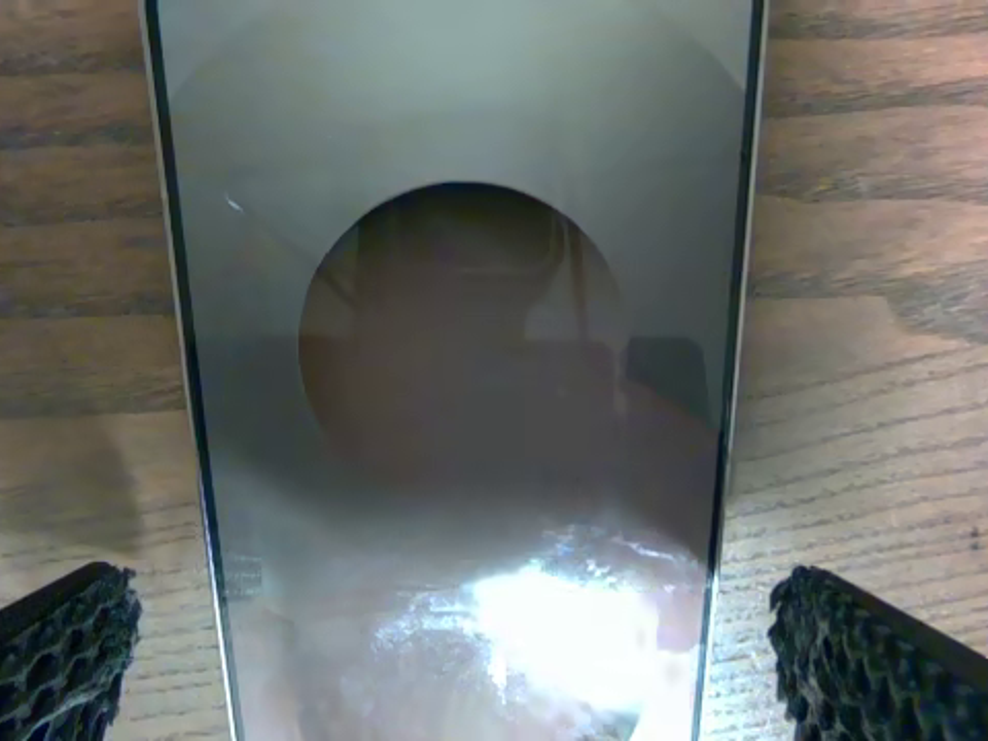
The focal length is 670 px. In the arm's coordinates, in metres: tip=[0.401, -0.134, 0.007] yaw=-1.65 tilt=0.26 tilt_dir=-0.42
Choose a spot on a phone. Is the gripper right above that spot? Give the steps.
Phone: at (460, 667)
Going straight down, the gripper lands at: (451, 568)
Gap right in the picture ≈ 0.001 m
Gap up in the picture ≈ -0.018 m
Picture right, in the arm's axes = (cos(yaw), sin(yaw)) = (cos(-1.65), sin(-1.65)) = (-0.079, -0.997)
Picture up, in the arm's axes = (-sin(yaw), cos(yaw)) = (0.997, -0.079)
Move = gap right * picture right + gap up * picture up = 0.001 * (-0.079, -0.997) + (-0.018) * (0.997, -0.079) = (-0.018, 0.000) m
Target = tip + move = (0.401, -0.134) + (-0.018, 0.000) = (0.383, -0.134) m
Length of the move = sqrt((-0.018)^2 + 0.000^2) = 0.018 m
Lined up (within 0.02 m)? 0.018 < 0.02, so yes
